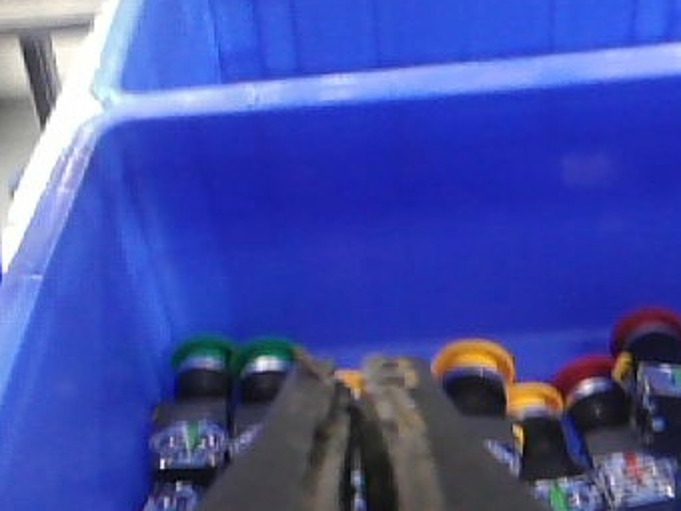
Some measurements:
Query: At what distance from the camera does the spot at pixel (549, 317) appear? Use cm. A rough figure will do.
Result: 52 cm
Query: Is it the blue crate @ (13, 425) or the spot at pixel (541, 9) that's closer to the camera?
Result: The blue crate @ (13, 425)
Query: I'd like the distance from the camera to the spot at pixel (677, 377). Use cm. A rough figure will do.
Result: 43 cm
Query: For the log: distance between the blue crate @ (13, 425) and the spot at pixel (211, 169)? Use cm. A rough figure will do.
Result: 17 cm
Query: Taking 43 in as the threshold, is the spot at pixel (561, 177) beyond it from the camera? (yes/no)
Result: No
